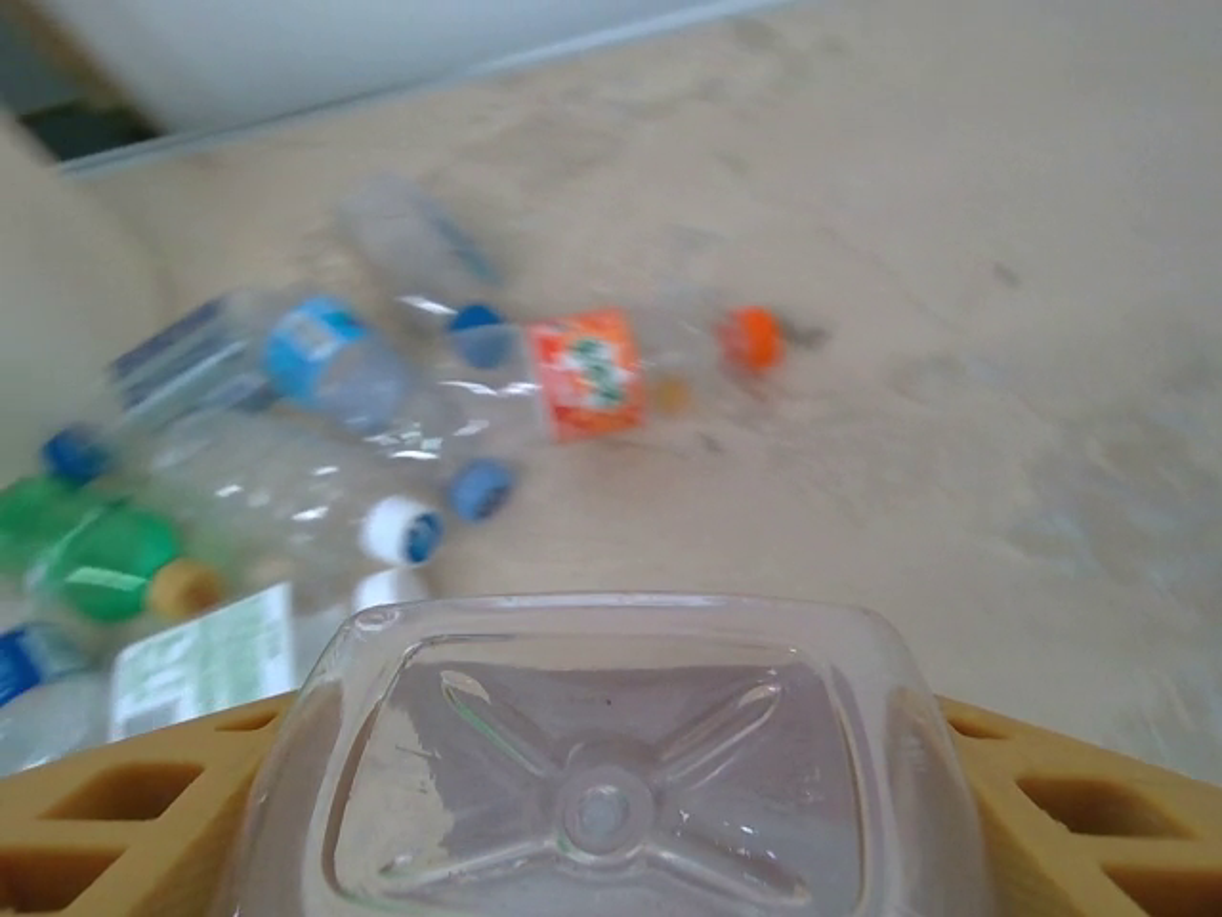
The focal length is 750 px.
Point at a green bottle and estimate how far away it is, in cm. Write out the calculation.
Position in the image: (96, 553)
Opposite edges: (82, 613), (127, 503)
Size in the image = √((127 - 82)² + (613 - 503)²) = 119 px
Real size ≈ 5.8 cm
Depth = focal length · real size / size in the image = 750 · 5.8 / 119 = 36.6 cm
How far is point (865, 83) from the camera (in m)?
0.443
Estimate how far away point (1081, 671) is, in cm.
27.3
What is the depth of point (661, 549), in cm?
34.5
